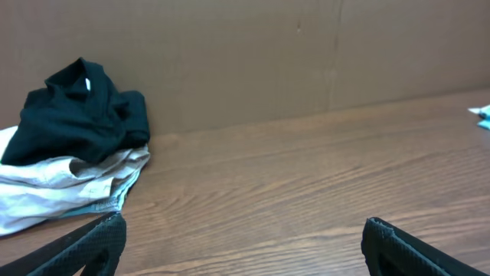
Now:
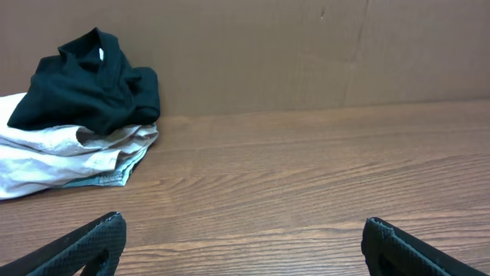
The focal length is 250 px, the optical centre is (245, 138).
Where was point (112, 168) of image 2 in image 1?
[107, 195]
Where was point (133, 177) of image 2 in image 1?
[128, 201]
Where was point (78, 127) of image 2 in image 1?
[71, 159]
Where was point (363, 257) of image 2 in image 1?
[353, 261]
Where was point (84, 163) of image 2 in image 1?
[79, 193]
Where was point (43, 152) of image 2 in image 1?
[38, 186]
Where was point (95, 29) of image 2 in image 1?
[80, 59]
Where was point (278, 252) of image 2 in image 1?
[271, 264]
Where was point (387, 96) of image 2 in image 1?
[369, 98]
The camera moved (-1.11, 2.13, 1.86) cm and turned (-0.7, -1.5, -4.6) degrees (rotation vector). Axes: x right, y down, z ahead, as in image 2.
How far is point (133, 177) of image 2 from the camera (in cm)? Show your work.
Match in image 1: (128, 201)
Lens distortion: small
With the camera's turn undone = (128, 201) rotated by (0.7, 1.5, 4.6) degrees = (132, 188)
Parallax in y = 188 - 177 = 11 px
Pixels from centre = 188 - 138 = 50 px
Depth = (focal length · move down - pixels from centre · move ahead) / parallax = (250 · 2.13 - 50 · 1.86) / 11 = (532.5 - 93) / 11 = 439.5 / 11 = 40.0 cm
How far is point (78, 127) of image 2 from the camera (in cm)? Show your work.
Match in image 1: (71, 159)
Lens distortion: small
With the camera's turn undone = (71, 159) rotated by (0.7, 1.5, 4.6) degrees = (80, 142)
Parallax in y = 142 - 127 = 15 px
Pixels from centre = 142 - 138 = 4 px
Depth = (focal length · move down - pixels from centre · move ahead) / parallax = (250 · 2.13 - 4 · 1.86) / 15 = (532.5 - 7.44) / 15 = 525.06 / 15 = 35.0 cm
